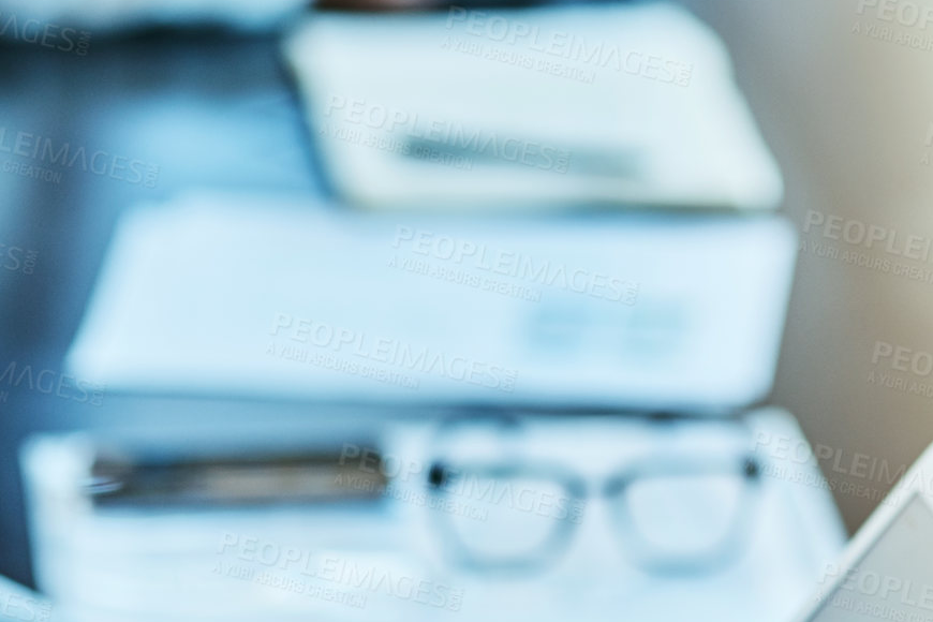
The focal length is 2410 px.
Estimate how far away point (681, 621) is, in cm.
89.7
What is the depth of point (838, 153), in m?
1.14
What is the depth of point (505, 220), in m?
1.08
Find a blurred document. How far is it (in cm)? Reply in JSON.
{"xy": [441, 545], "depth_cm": 91.9}
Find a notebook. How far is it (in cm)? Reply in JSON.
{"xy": [532, 108], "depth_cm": 114.5}
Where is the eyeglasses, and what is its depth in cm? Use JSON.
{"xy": [560, 498], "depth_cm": 94.4}
